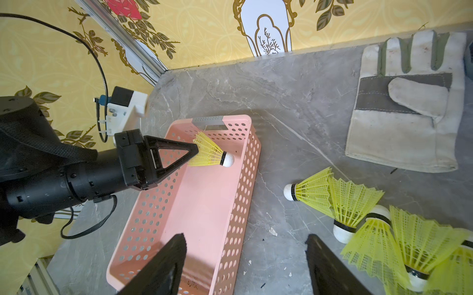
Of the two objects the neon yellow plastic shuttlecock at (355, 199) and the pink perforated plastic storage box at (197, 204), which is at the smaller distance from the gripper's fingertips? neon yellow plastic shuttlecock
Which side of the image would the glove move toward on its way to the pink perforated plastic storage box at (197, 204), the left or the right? left
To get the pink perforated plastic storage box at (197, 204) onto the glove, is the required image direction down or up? up
